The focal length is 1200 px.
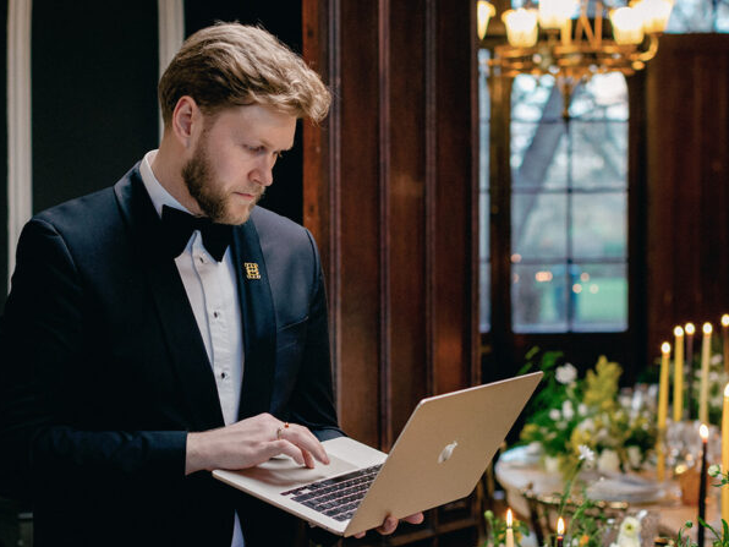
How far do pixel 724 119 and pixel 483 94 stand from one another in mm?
1471

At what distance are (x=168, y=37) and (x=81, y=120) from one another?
1.29 ft

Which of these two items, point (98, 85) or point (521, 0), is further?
point (521, 0)

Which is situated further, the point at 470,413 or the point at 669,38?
the point at 669,38

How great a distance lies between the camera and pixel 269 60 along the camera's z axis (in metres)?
1.71

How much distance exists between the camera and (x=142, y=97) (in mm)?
3982

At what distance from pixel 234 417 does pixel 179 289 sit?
0.69 feet

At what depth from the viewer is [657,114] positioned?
7.41 m

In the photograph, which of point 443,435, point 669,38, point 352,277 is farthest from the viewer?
point 669,38

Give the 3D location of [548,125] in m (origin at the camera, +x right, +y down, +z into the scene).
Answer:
(1.14, -0.92, 7.51)

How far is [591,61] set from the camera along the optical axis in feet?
18.8

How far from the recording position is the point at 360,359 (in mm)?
2829

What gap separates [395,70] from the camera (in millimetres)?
2888

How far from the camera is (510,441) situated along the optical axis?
24.9 ft

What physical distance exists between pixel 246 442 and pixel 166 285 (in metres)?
0.27

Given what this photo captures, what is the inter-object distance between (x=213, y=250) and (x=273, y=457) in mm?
333

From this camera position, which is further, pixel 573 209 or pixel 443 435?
pixel 573 209

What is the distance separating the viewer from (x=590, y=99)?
7514mm

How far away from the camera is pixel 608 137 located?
7.54 m

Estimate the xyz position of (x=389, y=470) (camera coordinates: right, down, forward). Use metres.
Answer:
(0.03, 0.24, 1.48)

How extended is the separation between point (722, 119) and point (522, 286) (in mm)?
1576

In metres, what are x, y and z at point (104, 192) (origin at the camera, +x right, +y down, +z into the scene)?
(-0.39, -0.12, 1.77)

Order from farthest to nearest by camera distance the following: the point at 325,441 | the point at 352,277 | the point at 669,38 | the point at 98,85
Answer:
the point at 669,38 > the point at 98,85 > the point at 352,277 > the point at 325,441
